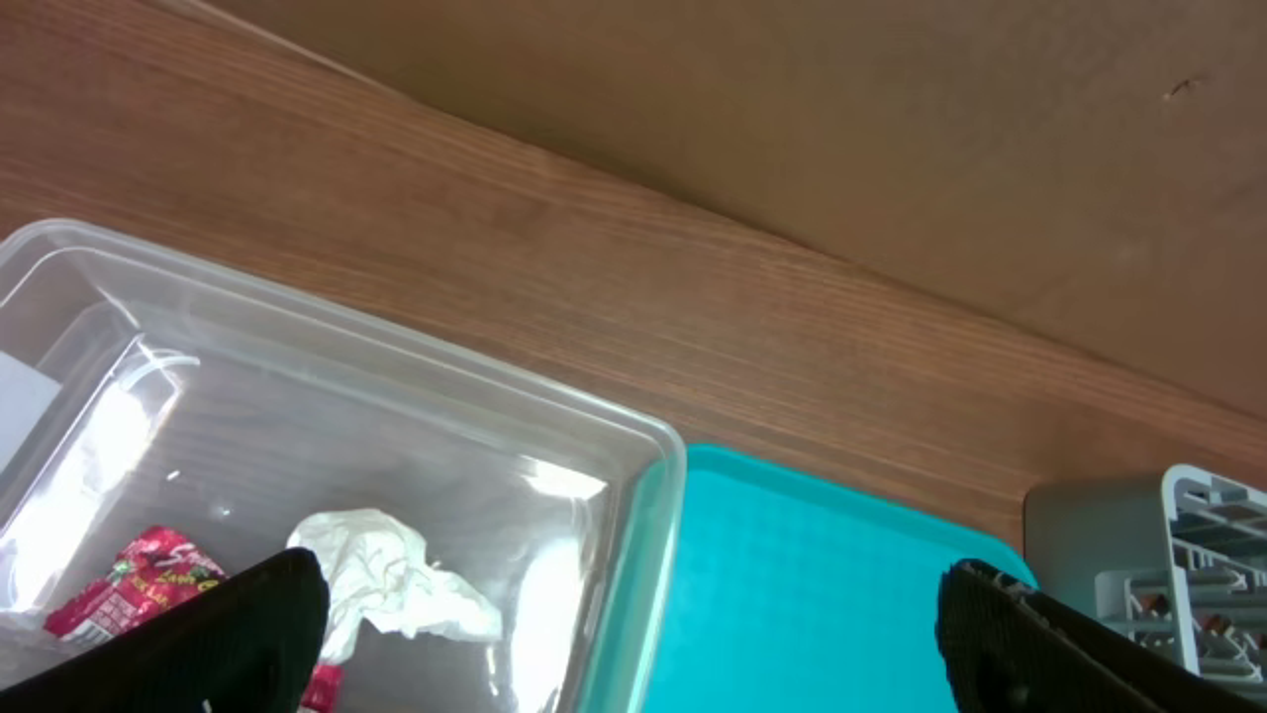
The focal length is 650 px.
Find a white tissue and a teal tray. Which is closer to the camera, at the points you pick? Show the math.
White tissue: at (389, 591), depth ≈ 31.3 cm
Teal tray: at (812, 563), depth ≈ 42.7 cm
Comparison: 31.3 < 42.7
Closer to the camera: white tissue
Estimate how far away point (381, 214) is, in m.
0.440
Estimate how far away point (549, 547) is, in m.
0.383
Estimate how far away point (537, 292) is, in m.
0.450
